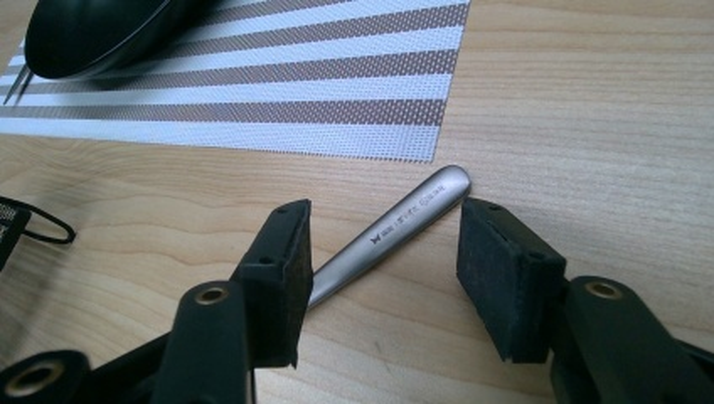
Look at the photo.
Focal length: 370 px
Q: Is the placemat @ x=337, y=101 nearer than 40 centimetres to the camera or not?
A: Yes.
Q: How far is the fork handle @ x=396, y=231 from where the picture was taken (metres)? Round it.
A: 0.12 metres from the camera.
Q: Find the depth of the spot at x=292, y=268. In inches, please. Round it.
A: It's 3 inches away.
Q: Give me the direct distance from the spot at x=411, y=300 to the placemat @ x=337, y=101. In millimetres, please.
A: Straight line: 89 millimetres.
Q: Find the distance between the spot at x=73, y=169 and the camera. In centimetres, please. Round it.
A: 23 centimetres or so.
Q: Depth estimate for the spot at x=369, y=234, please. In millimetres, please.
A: Its depth is about 124 millimetres.
